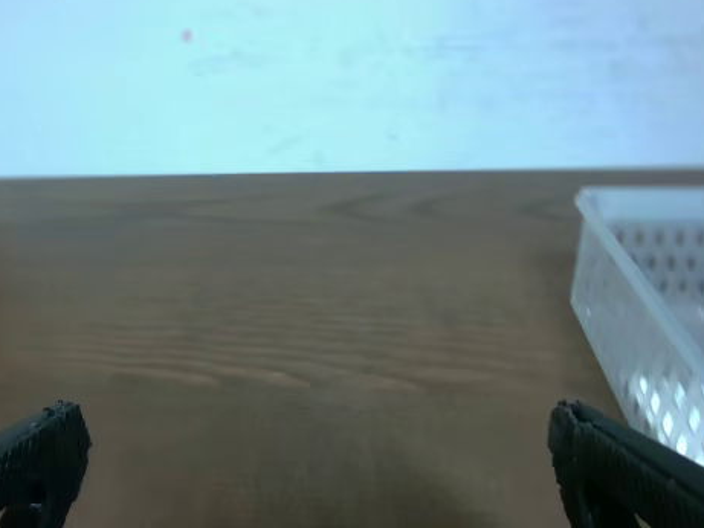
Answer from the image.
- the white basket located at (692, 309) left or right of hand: right
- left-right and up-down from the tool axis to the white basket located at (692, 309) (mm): right: 281, down: 125
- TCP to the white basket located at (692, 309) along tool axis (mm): 239
